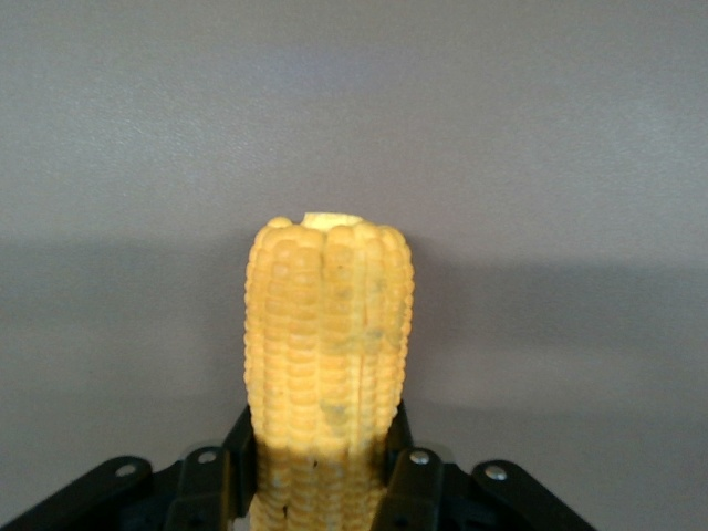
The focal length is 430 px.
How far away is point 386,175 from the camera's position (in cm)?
15.2

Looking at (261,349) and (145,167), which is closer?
(261,349)

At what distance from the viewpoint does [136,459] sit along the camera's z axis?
0.113 meters

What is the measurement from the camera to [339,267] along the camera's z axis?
0.378ft

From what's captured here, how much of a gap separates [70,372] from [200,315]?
0.193ft

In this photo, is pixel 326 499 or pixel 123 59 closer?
pixel 326 499

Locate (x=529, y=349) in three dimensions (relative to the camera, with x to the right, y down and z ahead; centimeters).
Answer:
(6.4, 3.0, 15.9)

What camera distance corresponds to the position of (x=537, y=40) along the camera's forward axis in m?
0.144

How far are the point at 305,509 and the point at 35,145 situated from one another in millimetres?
158

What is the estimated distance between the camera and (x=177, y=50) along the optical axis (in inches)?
5.87

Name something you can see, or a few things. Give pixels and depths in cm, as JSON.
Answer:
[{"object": "corn", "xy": [330, 321], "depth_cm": 11.6}]

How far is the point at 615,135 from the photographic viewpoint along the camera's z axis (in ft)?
0.484

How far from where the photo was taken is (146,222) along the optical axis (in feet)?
0.518

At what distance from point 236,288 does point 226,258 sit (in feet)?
0.038

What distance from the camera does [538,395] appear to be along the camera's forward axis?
0.528 feet

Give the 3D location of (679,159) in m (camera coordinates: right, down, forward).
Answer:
(0.113, -0.037, 0.148)

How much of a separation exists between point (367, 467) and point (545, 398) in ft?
0.253
